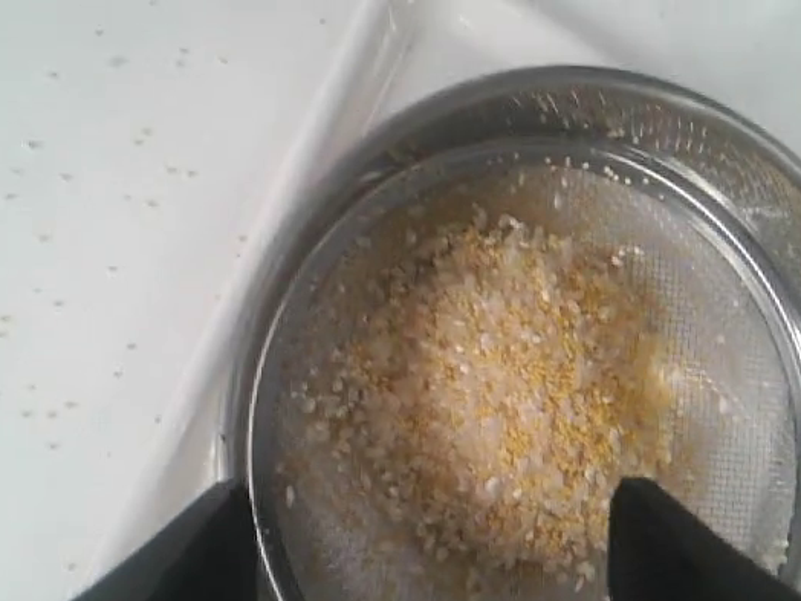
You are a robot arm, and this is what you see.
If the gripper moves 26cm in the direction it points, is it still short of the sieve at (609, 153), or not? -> nope
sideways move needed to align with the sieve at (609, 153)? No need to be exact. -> My estimate is 6cm right.
